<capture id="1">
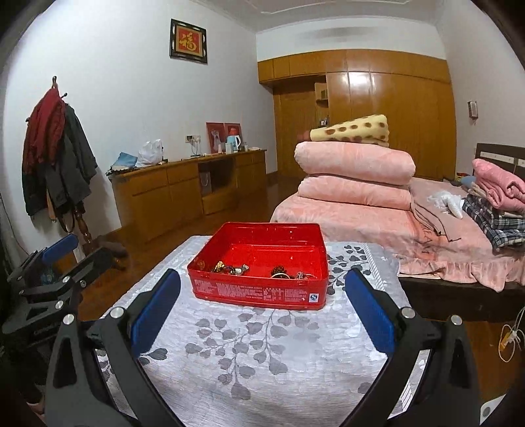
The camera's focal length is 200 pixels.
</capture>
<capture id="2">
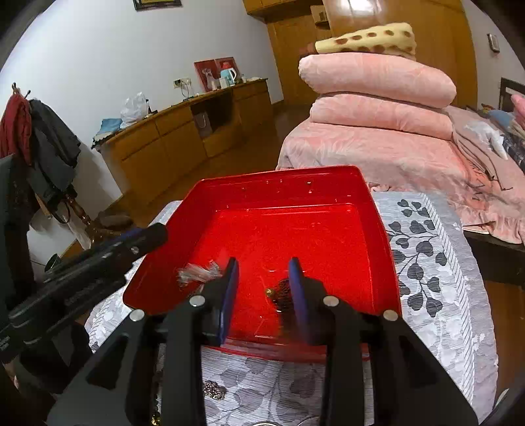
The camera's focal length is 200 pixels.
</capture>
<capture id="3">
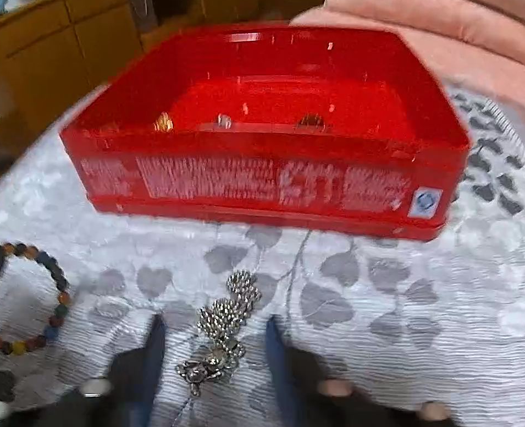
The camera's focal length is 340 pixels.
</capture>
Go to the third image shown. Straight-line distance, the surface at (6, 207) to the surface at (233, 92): 26 centimeters.
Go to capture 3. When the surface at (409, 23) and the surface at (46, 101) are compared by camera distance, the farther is the surface at (46, 101).
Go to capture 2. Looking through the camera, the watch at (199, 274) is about 24 centimeters away.
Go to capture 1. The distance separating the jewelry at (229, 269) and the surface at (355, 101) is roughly 335 centimeters.
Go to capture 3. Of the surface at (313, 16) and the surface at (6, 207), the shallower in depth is the surface at (6, 207).
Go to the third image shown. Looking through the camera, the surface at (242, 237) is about 20 centimeters away.
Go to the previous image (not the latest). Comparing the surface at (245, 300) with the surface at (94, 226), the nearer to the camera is the surface at (245, 300).
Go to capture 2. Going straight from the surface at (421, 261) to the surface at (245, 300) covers 22 centimeters.
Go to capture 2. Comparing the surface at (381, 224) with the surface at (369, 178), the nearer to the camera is the surface at (381, 224).
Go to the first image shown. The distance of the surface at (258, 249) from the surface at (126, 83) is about 215 centimeters.
